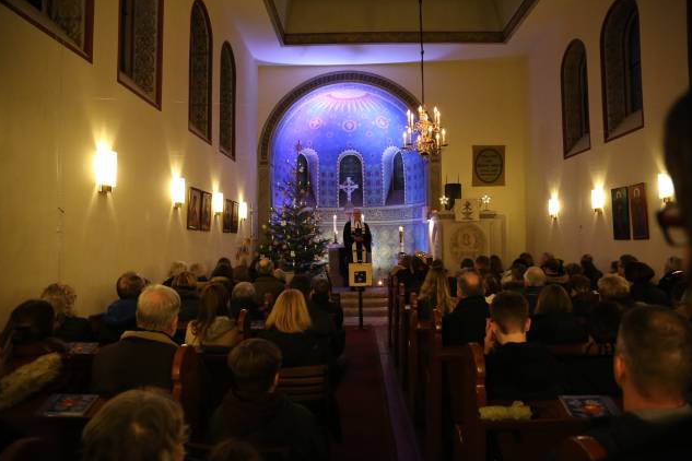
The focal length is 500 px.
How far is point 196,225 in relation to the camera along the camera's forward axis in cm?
946

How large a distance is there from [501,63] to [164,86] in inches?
411

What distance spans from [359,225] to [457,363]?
33.8 feet

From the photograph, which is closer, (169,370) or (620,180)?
(169,370)

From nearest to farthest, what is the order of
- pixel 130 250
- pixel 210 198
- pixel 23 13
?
pixel 23 13 < pixel 130 250 < pixel 210 198

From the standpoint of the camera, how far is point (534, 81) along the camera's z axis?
46.1ft

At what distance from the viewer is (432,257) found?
13815mm

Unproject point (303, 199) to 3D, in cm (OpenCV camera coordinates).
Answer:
(-134, -98, 1563)

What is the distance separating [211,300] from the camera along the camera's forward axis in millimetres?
4326

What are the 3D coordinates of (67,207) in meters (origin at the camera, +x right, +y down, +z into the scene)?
(-2.96, -0.25, 5.29)

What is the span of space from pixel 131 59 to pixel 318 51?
24.1 ft

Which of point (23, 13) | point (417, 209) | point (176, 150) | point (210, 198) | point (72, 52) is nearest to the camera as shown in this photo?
point (23, 13)

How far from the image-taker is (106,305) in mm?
6148

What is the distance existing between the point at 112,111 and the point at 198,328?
354 cm

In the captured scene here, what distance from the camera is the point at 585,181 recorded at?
1098cm

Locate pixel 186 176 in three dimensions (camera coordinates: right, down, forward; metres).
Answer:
(-2.93, -0.99, 9.15)

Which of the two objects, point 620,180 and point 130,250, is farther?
point 620,180

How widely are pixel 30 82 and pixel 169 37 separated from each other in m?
4.15

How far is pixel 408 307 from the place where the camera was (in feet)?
21.3

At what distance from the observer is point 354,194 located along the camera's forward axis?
59.7 ft

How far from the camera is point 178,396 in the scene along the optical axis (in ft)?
9.00

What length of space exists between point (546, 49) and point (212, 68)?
8588mm

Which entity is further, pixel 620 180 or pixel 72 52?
pixel 620 180
